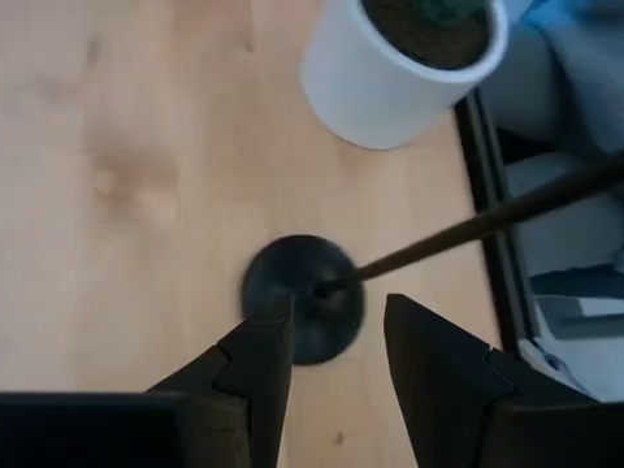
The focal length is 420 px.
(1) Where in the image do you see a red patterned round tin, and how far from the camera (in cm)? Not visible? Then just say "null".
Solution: null
(2) Depth of the point at (232, 291) from the viewer? No need to be exact.
Solution: 22cm
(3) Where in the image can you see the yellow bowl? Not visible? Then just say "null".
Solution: null
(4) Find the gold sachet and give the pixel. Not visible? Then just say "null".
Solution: null
(5) Find the white pot. Give the pixel, then the depth in cm. Not visible? Then just say "null".
Solution: (393, 63), 21cm
